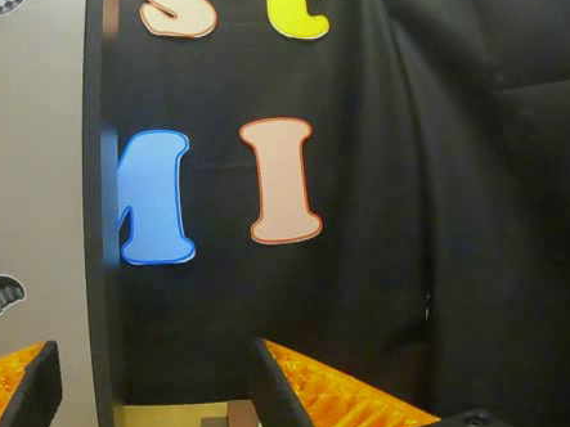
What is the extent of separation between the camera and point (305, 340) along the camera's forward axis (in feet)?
3.154

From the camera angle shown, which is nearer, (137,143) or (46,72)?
(46,72)

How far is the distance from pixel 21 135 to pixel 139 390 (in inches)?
31.91

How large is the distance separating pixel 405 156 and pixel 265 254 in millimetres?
409

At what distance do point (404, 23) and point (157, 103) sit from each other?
0.654 m

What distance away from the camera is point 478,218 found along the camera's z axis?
2.467 ft

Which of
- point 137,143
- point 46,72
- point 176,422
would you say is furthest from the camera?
point 137,143

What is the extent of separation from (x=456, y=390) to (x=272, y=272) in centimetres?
52.1

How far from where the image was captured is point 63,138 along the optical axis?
30.7 cm

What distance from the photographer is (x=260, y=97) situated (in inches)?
36.47

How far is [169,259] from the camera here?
0.857 m

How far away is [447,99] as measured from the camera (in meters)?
0.814

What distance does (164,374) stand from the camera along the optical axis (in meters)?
0.878

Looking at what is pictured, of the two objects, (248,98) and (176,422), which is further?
(248,98)

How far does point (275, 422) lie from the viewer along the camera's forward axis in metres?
0.119

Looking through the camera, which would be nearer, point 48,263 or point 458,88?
point 48,263

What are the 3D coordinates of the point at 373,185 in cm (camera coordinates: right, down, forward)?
(21.2, -6.8, 95.8)

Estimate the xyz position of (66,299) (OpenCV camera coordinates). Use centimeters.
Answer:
(-18.3, 8.9, 31.4)

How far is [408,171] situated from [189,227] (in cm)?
51.5

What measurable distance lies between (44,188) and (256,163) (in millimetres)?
640

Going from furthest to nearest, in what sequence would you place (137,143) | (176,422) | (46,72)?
(137,143)
(176,422)
(46,72)

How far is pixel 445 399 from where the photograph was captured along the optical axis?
0.747 meters

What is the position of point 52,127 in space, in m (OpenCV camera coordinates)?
(-0.195, -0.082, 0.302)
